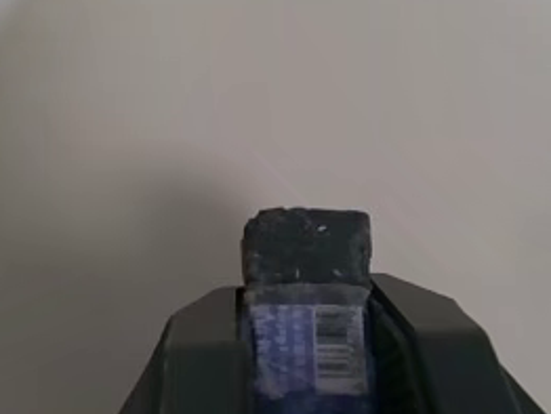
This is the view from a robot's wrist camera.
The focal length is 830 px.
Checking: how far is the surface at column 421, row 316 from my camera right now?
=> 3.2 inches
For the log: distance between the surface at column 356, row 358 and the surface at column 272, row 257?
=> 0.6 inches
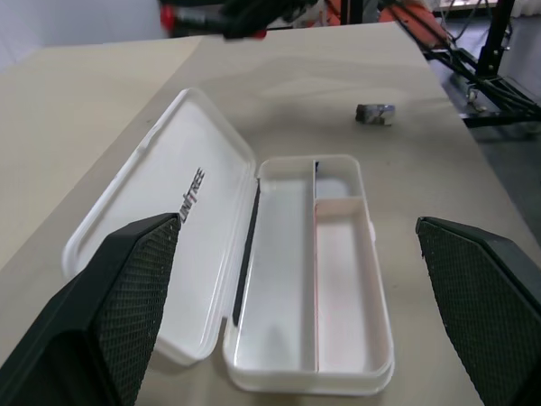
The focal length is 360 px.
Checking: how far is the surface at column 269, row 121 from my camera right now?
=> 16.2 inches
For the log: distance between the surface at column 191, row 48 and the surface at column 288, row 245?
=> 22.3 inches
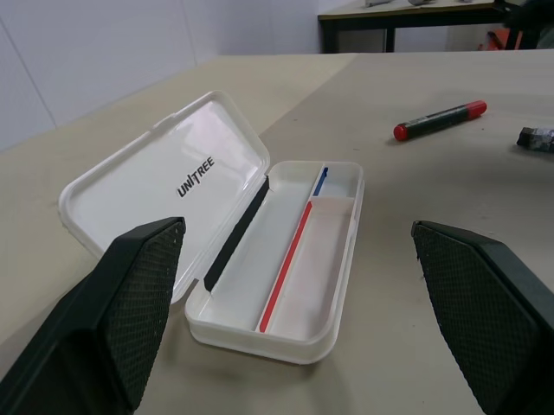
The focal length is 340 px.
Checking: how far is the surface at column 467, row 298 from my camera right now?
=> 3.0 inches
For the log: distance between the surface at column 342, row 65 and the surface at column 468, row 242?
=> 27.3 inches
